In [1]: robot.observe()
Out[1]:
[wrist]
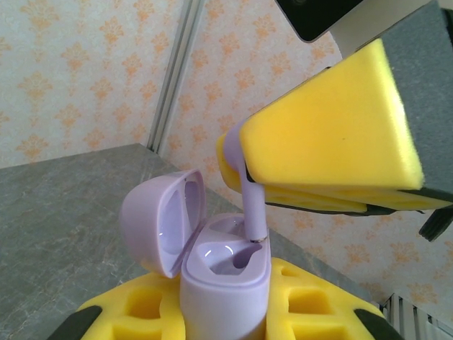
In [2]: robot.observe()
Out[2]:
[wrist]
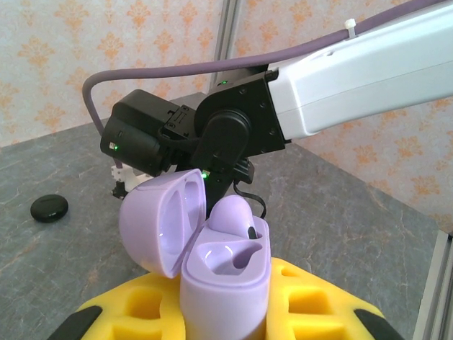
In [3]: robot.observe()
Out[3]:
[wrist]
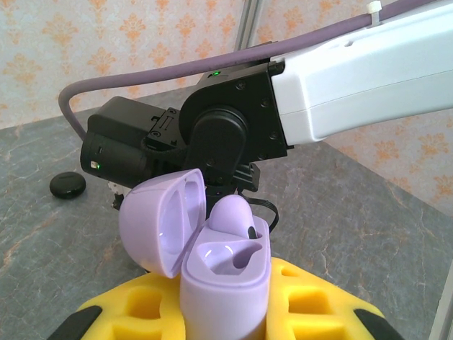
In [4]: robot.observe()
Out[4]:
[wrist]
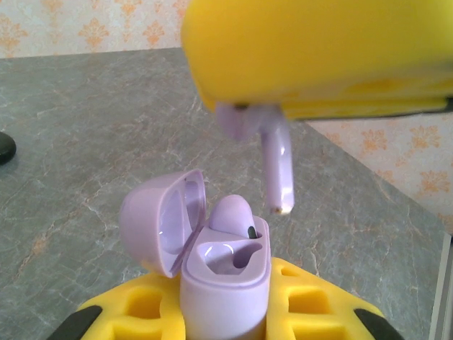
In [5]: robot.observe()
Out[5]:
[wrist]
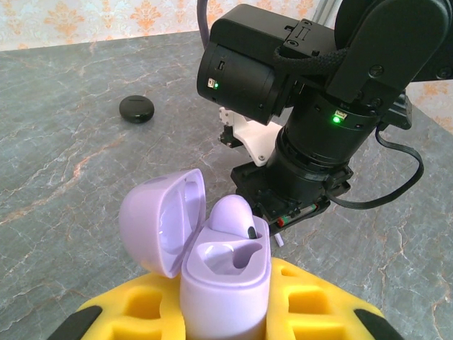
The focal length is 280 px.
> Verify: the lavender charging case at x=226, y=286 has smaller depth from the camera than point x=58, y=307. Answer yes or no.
Yes.
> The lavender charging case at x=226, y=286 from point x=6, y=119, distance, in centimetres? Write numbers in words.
Forty-three centimetres.
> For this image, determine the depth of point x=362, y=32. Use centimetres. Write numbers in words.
Thirteen centimetres.
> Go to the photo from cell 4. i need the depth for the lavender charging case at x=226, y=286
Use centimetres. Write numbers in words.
Five centimetres.
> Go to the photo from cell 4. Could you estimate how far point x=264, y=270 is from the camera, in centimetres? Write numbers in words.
Six centimetres.
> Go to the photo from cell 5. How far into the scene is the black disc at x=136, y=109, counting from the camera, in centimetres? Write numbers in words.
Forty centimetres.
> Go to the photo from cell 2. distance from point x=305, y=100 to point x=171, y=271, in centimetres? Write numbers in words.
Sixteen centimetres.
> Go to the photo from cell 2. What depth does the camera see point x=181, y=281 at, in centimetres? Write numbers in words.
Six centimetres.
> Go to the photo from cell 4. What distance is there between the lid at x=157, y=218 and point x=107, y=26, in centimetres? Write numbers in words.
Sixty-one centimetres.
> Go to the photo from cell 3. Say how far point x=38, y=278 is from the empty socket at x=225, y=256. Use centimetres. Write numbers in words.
Thirty-five centimetres.
